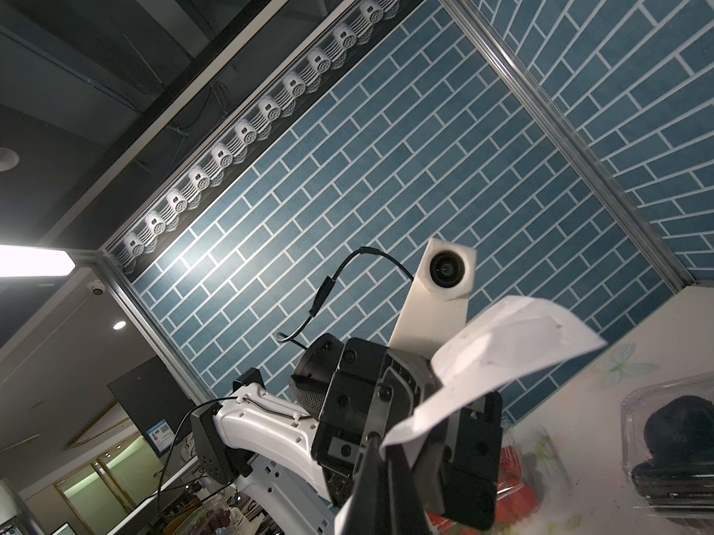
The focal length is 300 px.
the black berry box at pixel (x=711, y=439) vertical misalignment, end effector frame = down by 0.196 metres
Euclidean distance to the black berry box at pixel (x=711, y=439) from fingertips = 0.427 metres
